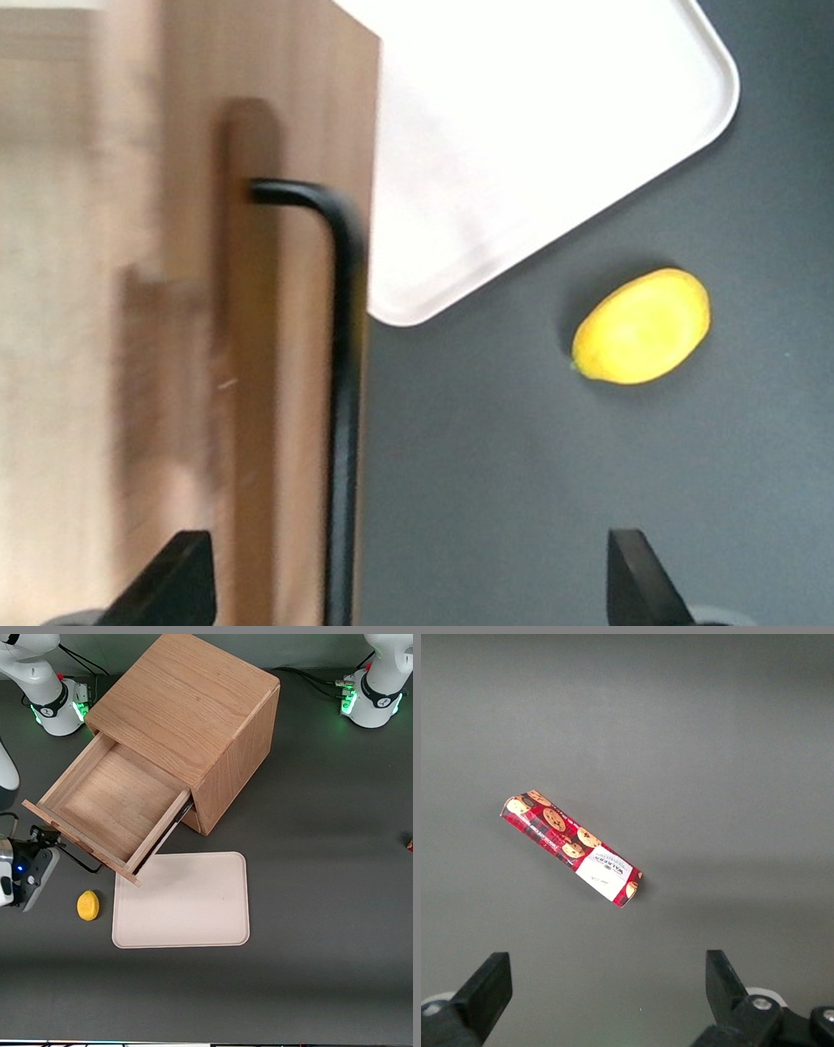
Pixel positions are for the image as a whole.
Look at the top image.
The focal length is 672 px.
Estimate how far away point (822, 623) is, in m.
0.417
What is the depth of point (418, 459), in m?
0.475
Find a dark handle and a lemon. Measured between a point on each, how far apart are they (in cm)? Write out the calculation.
Dark handle: at (337, 450), depth ≈ 17.1 cm
Lemon: at (642, 327), depth ≈ 38.2 cm
Offset across the image ≈ 14.2 cm
Depth offset = 38.2 - 17.1 = 21.1 cm
Total distance = sqrt(offset across the image^2 + depth offset^2) = sqrt(14.2^2 + 21.1^2) = 25.4 cm
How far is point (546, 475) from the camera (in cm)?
45.1
